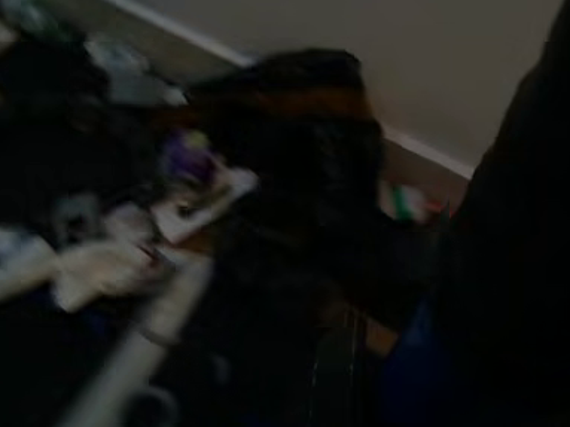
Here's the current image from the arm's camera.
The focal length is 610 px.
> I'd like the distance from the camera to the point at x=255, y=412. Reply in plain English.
From where the picture was taken, the point at x=255, y=412 is about 422 millimetres away.
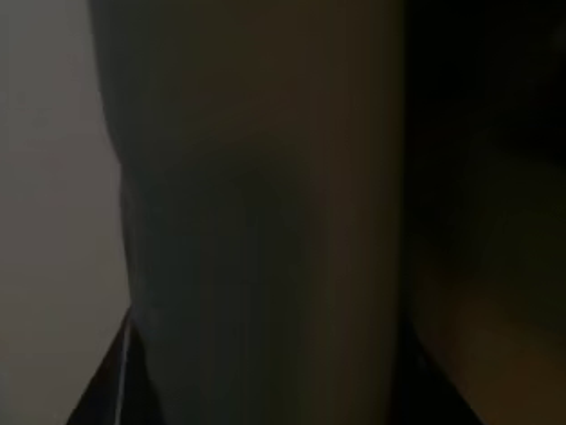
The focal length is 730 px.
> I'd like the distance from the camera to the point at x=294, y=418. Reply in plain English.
From where the picture was taken, the point at x=294, y=418 is about 66 millimetres away.
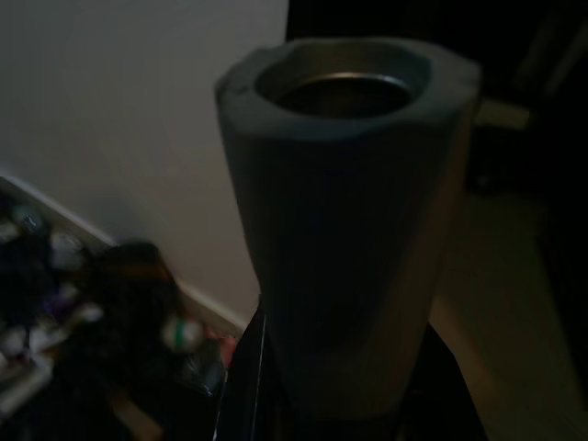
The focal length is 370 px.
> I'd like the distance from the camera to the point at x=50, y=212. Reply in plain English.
From where the picture was taken, the point at x=50, y=212 is about 682 millimetres away.
